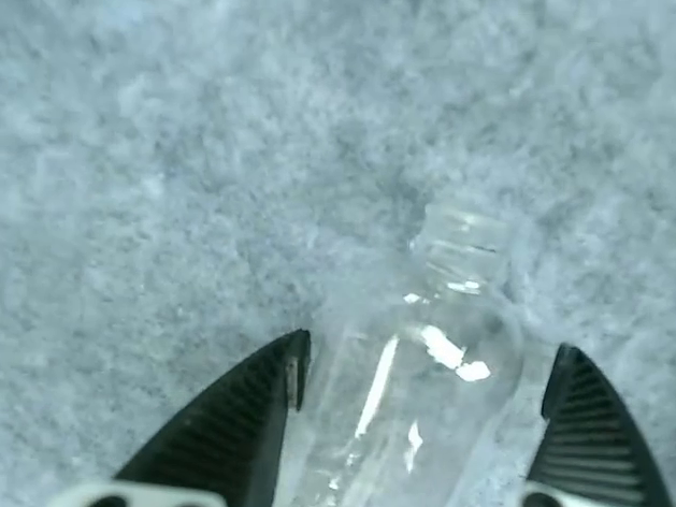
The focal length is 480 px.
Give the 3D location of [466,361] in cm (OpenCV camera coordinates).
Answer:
(3.4, 2.8, 12.5)

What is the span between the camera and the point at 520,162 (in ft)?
0.346

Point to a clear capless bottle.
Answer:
(426, 385)

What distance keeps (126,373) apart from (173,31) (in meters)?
0.087

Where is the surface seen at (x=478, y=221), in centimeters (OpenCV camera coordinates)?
(3.3, -0.7, 11.1)

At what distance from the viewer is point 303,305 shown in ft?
0.400

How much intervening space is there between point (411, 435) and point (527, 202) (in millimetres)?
70

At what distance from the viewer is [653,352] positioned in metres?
0.122

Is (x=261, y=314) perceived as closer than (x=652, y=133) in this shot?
No

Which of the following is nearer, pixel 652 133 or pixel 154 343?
pixel 652 133

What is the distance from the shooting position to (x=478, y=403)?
5.14 inches

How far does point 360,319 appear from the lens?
0.122 m

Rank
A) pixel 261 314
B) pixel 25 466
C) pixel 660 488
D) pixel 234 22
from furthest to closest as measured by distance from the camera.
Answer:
pixel 25 466 → pixel 261 314 → pixel 234 22 → pixel 660 488

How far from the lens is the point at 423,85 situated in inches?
3.96

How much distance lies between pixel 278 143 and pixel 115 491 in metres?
0.071

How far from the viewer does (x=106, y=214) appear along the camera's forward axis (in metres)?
0.115

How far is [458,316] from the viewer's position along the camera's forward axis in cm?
12.0

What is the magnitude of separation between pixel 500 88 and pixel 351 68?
31 millimetres
